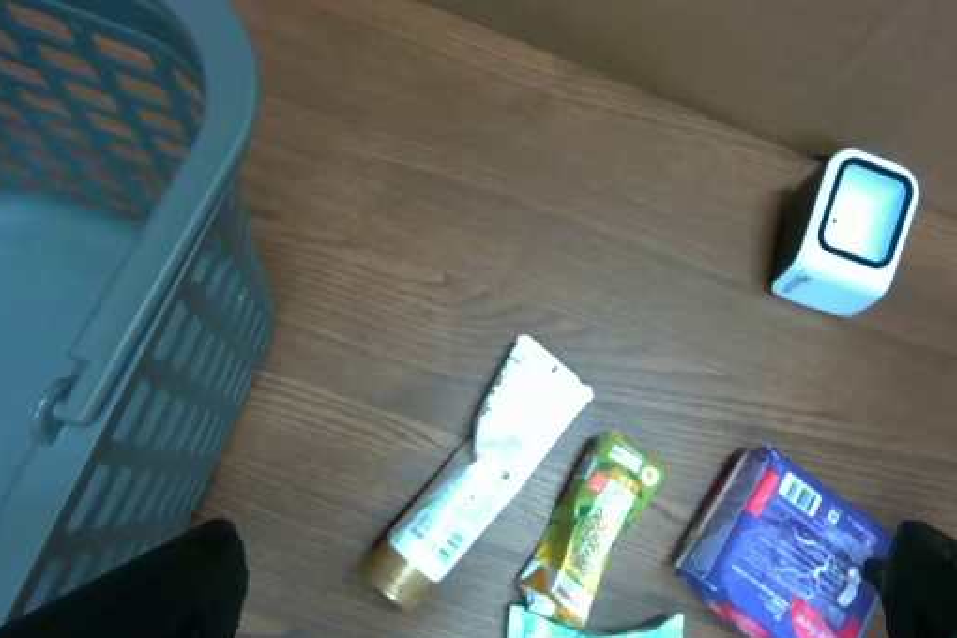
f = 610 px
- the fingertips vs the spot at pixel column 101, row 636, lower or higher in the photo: Higher.
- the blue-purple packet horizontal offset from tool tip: 0.165 m to the right.
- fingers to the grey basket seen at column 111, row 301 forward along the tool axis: 0.109 m.
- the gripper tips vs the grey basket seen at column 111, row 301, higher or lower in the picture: Lower.
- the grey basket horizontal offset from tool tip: 0.142 m to the left.
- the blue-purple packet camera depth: 0.446 m.
